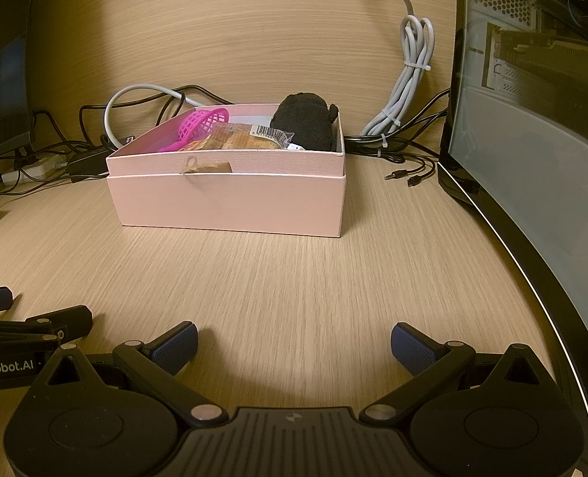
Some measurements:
Guess how far pixel x=390, y=71 is from the lens. Answer: 34.2cm from the camera.
Which one is more distant from the lens: pixel x=521, y=280 or pixel x=118, y=86? Answer: Pixel x=118, y=86 lies farther out.
Now determine: pixel x=496, y=65 or pixel x=387, y=29, which is farther from the camera? Answer: Pixel x=387, y=29 is the more distant one.
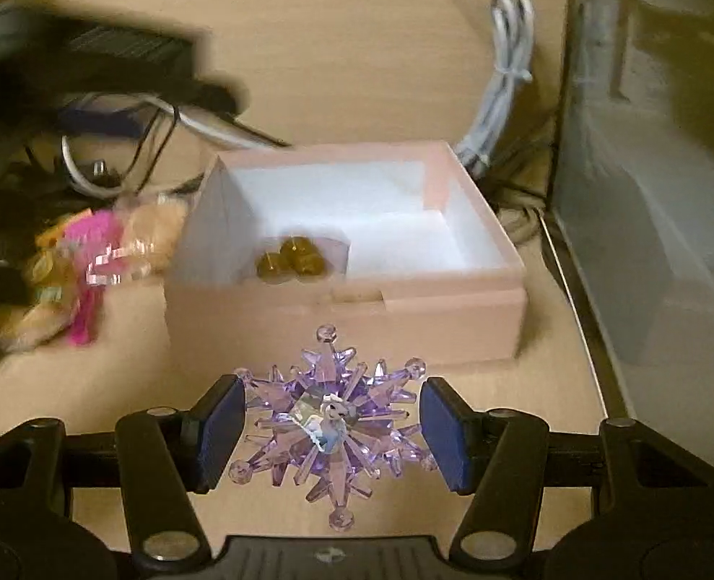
Guess how far pixel x=256, y=175 is from the lens. Answer: 45.5cm from the camera.
Which one is more distant from the lens: pixel x=452, y=332 or pixel x=468, y=68? Answer: Pixel x=468, y=68 lies farther out.
Now determine: pixel x=418, y=290 or pixel x=428, y=505, which is farther from the camera? Answer: Pixel x=418, y=290 is the more distant one.
